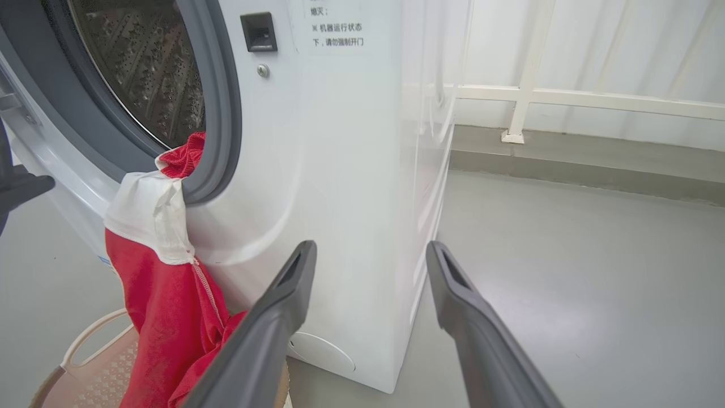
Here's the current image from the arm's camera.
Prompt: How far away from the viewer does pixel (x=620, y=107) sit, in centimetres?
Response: Roughly 70.3 centimetres.

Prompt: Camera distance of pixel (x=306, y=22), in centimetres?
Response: Roughly 13.8 centimetres.

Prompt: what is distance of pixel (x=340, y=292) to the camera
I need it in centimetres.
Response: Roughly 26.9 centimetres.

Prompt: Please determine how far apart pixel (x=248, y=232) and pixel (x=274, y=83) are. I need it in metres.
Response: Roughly 0.172 metres.

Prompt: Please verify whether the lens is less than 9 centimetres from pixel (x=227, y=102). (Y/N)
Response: N.

